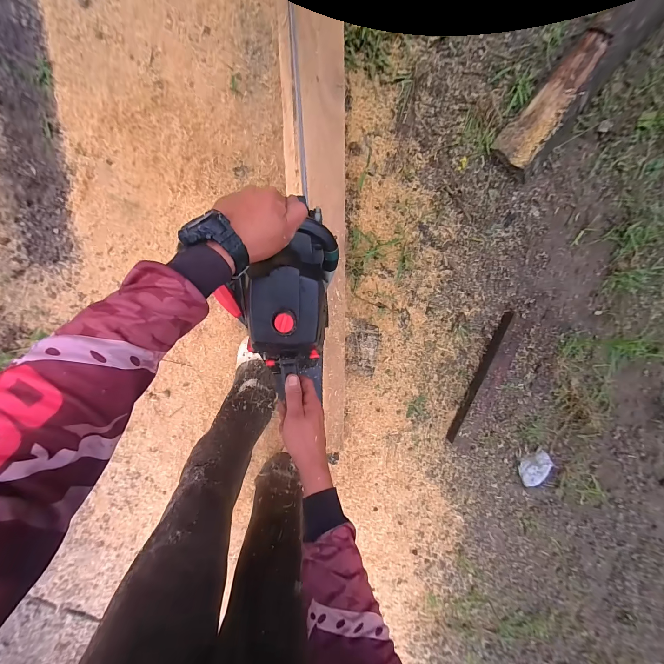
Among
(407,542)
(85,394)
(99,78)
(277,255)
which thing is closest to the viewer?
(85,394)

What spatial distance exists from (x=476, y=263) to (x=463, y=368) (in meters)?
0.386

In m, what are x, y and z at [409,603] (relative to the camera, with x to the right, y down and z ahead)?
(0.349, 1.216, 1.323)

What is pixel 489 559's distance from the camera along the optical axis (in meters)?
1.312

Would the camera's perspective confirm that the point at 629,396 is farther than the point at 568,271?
Yes

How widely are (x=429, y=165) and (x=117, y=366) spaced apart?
3.241 feet

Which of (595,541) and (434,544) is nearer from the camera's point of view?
(434,544)

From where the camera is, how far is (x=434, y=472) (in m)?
1.175

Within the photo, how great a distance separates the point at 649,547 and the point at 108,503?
2507 mm

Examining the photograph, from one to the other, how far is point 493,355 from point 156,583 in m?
1.058

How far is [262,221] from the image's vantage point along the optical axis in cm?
32.9

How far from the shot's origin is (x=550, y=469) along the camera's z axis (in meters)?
1.259

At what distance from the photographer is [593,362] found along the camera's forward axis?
1.152 m

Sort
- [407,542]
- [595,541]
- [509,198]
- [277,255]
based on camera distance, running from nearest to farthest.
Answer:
[277,255] < [509,198] < [407,542] < [595,541]

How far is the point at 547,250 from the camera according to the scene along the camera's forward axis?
102.9 cm

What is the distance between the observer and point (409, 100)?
0.858 m

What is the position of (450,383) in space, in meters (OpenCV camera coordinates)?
(0.446, 0.194, 1.107)

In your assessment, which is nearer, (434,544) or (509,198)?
(509,198)

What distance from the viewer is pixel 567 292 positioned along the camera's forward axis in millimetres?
1069

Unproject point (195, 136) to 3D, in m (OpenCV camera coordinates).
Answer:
(-0.374, -0.537, 0.809)

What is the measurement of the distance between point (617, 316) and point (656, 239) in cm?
29.1

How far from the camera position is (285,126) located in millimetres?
708

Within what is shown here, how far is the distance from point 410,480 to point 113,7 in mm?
1710
